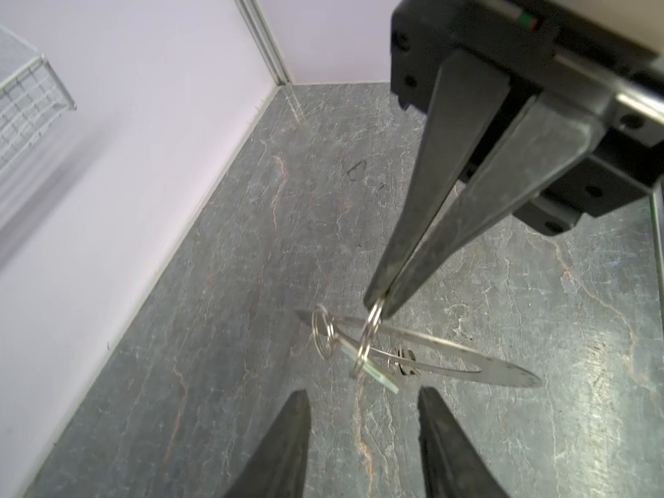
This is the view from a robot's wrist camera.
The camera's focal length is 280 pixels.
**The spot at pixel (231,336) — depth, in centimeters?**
43.8 centimeters

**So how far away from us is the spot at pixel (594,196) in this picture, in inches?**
3.7 inches

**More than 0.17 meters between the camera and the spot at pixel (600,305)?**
Yep

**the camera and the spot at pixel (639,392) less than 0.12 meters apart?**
Nope

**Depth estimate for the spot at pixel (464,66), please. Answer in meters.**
0.084 meters

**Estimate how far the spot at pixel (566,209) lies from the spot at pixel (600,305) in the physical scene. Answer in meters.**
0.293 meters

